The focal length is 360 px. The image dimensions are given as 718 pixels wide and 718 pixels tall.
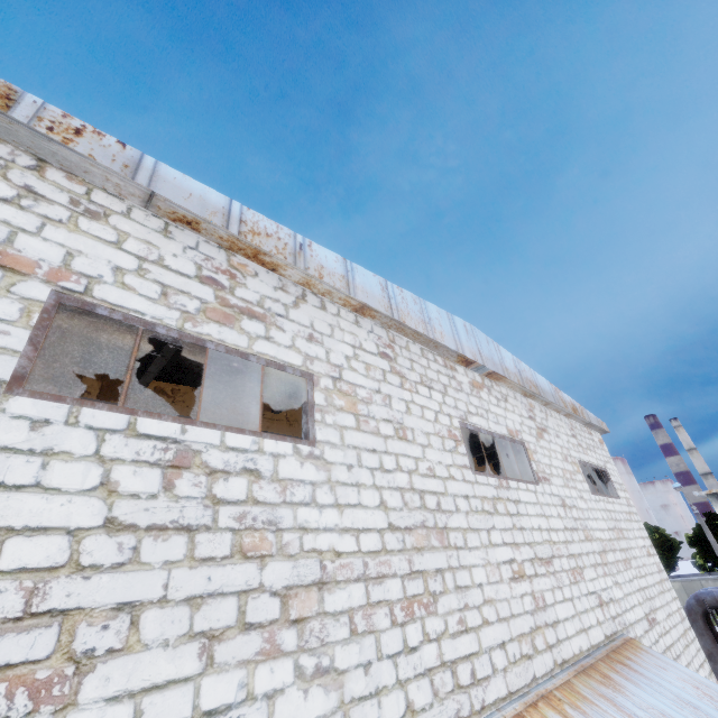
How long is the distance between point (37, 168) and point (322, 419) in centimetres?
404

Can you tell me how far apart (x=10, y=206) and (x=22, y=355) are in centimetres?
152

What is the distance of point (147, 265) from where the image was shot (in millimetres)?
4000

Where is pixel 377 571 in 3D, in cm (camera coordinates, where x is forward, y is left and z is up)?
(422, -22, -250)

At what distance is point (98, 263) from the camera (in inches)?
143

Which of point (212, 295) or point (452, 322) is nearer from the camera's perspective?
point (212, 295)

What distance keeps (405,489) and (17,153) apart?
5.90 m

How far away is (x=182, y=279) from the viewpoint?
4.23 meters

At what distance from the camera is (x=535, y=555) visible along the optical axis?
22.3 feet

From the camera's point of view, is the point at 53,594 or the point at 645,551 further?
the point at 645,551

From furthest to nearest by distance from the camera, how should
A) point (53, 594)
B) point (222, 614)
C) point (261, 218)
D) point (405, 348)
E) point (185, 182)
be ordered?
point (405, 348)
point (261, 218)
point (185, 182)
point (222, 614)
point (53, 594)

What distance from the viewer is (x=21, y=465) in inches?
101

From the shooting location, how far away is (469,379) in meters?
8.38

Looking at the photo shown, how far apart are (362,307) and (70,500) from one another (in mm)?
4692

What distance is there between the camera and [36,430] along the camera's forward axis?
2717 millimetres

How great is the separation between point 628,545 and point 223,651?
12386mm

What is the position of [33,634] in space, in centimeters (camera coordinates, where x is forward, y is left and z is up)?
(226, 205, -173)

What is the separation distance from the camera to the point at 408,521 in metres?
4.95

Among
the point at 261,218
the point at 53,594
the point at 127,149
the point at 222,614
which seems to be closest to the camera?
the point at 53,594

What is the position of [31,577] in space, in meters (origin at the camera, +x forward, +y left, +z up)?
(2.36, 2.15, -1.44)

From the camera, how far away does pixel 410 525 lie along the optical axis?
4922 mm

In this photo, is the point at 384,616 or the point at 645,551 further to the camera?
the point at 645,551

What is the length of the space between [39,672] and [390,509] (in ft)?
11.6
